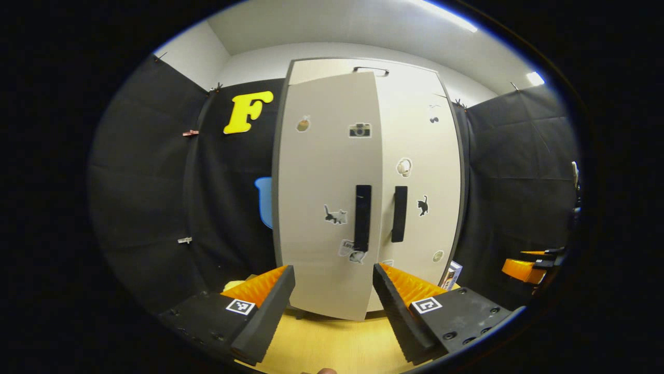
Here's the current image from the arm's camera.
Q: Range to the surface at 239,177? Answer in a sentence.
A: The range from the camera to the surface at 239,177 is 30.3in.
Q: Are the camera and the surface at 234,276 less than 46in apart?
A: Yep
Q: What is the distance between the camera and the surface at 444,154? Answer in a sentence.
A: The camera depth at the surface at 444,154 is 13.2in.
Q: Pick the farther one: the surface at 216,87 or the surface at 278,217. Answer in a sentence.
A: In terms of distance to the camera, between the surface at 216,87 and the surface at 278,217 the larger belongs to the surface at 216,87.
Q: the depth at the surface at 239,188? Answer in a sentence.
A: From the lens, the surface at 239,188 is about 30.3in away.
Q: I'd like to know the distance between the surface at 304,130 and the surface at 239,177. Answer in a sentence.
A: The direct distance between the surface at 304,130 and the surface at 239,177 works out to 23.2in.
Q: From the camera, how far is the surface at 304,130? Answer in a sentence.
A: The distance between the camera and the surface at 304,130 comes out to 14.2in.
